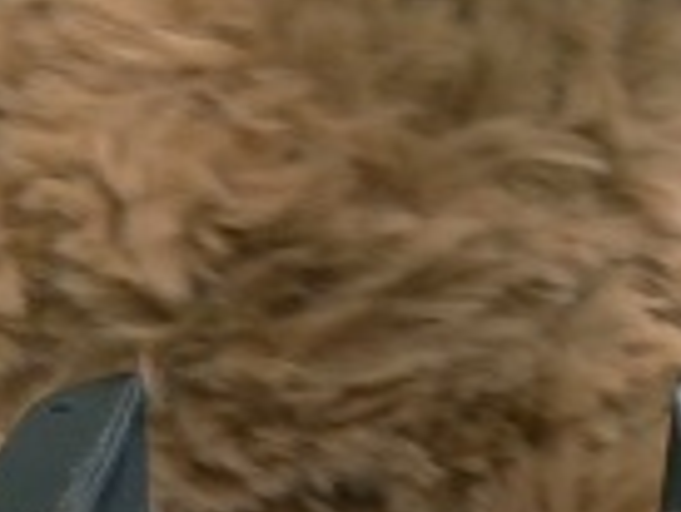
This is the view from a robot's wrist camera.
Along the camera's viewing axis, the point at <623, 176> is 0.13 m out.
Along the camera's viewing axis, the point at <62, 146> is 0.12 m out.
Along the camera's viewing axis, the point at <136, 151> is 0.12 m out.
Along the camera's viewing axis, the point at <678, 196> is 0.13 m out.
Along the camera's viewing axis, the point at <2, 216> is 0.12 m out.
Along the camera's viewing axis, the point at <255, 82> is 0.12 m out.
